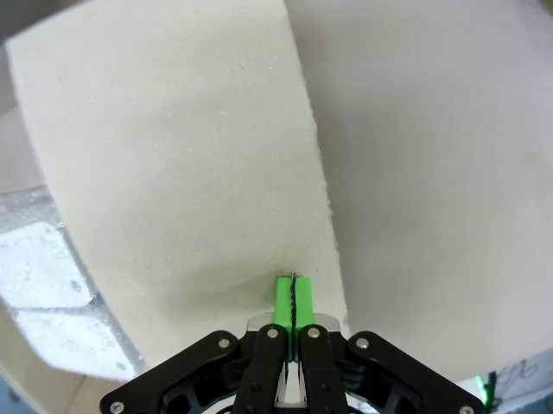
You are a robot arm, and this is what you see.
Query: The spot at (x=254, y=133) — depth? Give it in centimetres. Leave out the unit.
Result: 11.0
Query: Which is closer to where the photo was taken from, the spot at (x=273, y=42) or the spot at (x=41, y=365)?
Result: spot at (x=273, y=42)
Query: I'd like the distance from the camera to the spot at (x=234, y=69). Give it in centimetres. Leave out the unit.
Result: 10.0
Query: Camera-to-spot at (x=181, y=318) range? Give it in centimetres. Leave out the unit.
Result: 14.4
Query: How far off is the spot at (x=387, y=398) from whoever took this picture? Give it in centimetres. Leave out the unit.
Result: 8.6
